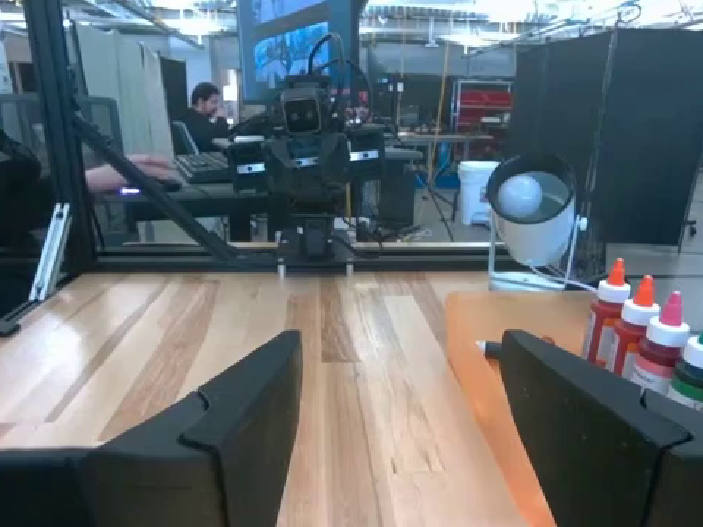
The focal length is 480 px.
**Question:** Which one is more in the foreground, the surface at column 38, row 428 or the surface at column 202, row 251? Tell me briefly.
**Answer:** The surface at column 38, row 428 is nearer the lens.

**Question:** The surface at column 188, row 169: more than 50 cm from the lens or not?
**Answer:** Yes.

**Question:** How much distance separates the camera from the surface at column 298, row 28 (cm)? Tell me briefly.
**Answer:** Looks like 111.6 cm.

